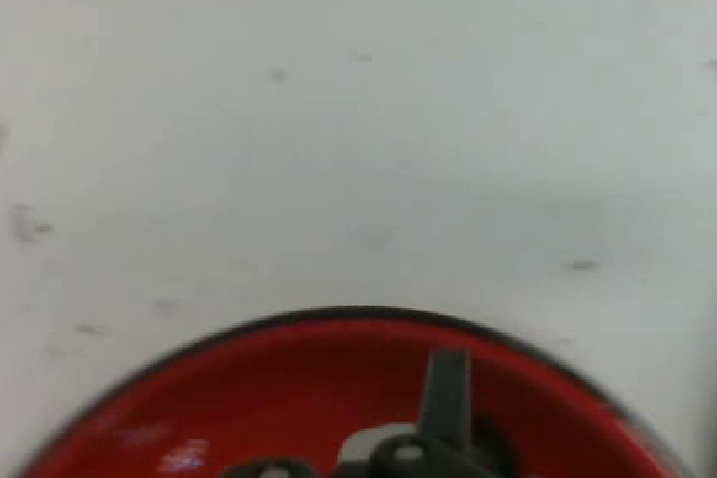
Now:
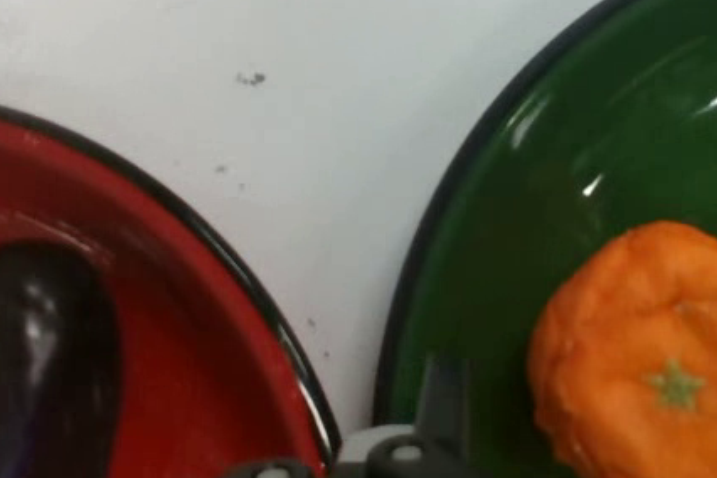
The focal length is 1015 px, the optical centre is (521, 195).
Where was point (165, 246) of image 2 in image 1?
[579, 407]
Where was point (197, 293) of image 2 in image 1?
[604, 442]
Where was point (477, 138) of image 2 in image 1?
out of view
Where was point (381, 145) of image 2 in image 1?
[697, 307]
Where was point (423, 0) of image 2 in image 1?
[713, 189]
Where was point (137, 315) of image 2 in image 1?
[531, 461]
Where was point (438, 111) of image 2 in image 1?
out of view
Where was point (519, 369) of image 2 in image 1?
out of view
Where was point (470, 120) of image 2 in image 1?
out of view
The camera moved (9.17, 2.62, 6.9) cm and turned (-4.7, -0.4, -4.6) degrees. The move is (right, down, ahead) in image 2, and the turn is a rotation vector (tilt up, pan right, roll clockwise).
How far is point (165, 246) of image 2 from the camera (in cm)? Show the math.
Same point in image 1: (579, 407)
Lens distortion: small
With the camera's turn undone = (579, 407) rotated by (4.7, 0.4, 4.6) degrees = (572, 326)
Parallax in x = 572 - 165 = 407 px
Pixels from centre = 572 - 521 = 51 px
Depth = (focal length * move right - pixels from centre * move ahead) / parallax = (1015 * 9.17 - 51 * 6.9) / 407 = (9307.55 - 351.9) / 407 = 8955.65 / 407 = 22.0 cm
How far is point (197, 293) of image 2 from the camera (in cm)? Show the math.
Same point in image 1: (604, 442)
Lens distortion: small
With the camera's turn undone = (604, 442) rotated by (4.7, 0.4, 4.6) degrees = (593, 362)
Parallax in x = 593 - 197 = 396 px
Pixels from centre = 593 - 521 = 72 px
Depth = (focal length * move right - pixels from centre * move ahead) / parallax = (1015 * 9.17 - 72 * 6.9) / 396 = (9307.55 - 496.8) / 396 = 8810.75 / 396 = 22.2 cm
